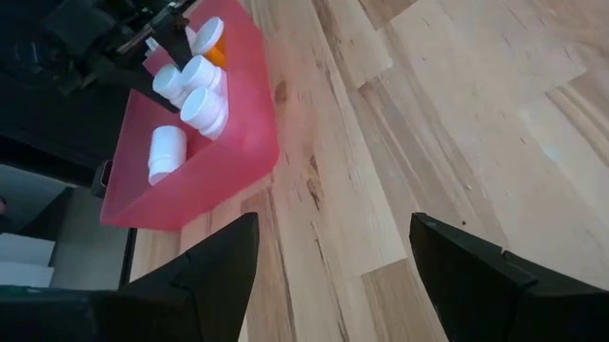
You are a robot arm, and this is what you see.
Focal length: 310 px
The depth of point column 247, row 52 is 329 mm.
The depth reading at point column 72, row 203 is 2968 mm.
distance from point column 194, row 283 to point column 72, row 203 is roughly 3714 mm
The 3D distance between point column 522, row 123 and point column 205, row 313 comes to 187 mm.
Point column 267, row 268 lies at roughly 241 mm from the camera.
